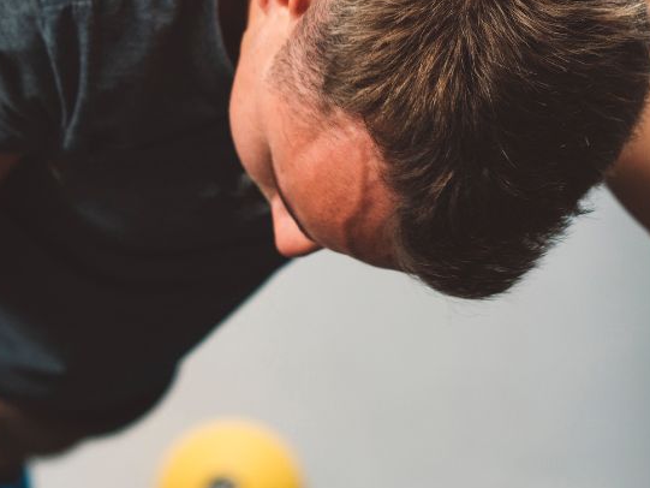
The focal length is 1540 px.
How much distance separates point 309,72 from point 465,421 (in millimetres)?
2824

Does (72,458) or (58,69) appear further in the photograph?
(72,458)

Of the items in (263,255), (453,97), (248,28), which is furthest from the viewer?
(263,255)

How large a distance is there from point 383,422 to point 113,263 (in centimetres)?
218

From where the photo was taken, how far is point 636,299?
403 cm

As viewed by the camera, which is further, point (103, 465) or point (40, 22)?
point (103, 465)

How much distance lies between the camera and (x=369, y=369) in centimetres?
365

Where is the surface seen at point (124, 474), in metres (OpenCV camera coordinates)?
(-0.44, 0.50, 3.36)

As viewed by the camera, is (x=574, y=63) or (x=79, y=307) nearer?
(x=574, y=63)

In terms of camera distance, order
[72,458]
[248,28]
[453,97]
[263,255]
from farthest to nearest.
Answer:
1. [72,458]
2. [263,255]
3. [248,28]
4. [453,97]

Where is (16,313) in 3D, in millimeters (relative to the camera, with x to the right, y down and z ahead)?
(-335, 75, 1660)

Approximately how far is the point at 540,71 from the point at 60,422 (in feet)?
3.82

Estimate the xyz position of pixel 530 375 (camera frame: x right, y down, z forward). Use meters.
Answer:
(0.51, 0.33, 3.87)

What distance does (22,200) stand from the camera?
152cm

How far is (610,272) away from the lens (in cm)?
399

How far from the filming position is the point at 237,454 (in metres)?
3.21

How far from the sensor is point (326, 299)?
3.61m

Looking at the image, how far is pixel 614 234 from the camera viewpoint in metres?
4.00

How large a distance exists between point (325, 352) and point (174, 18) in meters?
2.48

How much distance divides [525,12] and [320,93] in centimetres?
14

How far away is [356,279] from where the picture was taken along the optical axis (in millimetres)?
3645

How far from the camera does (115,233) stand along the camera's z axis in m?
1.46

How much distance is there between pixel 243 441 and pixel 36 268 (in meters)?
1.69
